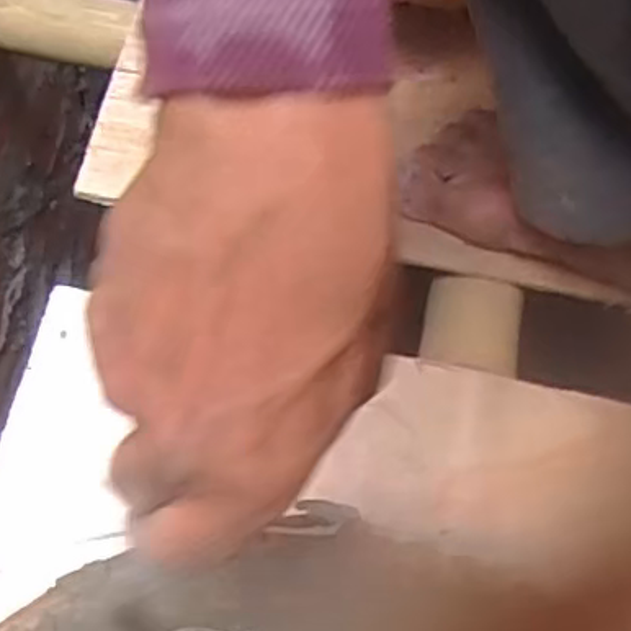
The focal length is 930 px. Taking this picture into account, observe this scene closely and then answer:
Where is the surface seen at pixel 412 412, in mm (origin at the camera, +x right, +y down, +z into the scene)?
(52, 53, 526)

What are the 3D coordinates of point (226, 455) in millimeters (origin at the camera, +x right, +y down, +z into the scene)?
(-22, 35, 232)

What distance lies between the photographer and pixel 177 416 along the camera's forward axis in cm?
22.9

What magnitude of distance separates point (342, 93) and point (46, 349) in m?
0.358

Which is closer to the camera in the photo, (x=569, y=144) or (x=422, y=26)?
(x=569, y=144)

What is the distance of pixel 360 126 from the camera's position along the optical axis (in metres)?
0.214

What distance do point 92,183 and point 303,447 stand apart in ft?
1.195

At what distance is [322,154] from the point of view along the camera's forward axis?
21.2cm

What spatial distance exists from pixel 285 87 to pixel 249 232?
34 mm

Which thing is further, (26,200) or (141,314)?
(26,200)

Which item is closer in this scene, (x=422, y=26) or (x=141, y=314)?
(x=141, y=314)

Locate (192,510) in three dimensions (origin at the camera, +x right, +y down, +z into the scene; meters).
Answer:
(-0.033, 0.052, 0.248)

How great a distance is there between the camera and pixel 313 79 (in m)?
0.207

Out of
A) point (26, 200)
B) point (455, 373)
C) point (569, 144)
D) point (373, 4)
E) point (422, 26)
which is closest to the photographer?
point (373, 4)

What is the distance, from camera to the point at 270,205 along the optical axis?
21.4cm

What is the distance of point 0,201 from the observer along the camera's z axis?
0.824 meters

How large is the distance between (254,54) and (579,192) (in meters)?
0.305

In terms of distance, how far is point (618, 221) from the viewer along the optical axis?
1.576 ft

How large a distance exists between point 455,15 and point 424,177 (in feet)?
0.352

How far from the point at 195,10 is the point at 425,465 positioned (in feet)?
1.168

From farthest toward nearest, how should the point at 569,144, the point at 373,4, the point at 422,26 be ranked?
the point at 422,26, the point at 569,144, the point at 373,4

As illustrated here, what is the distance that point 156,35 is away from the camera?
216mm

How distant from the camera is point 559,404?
0.534 metres
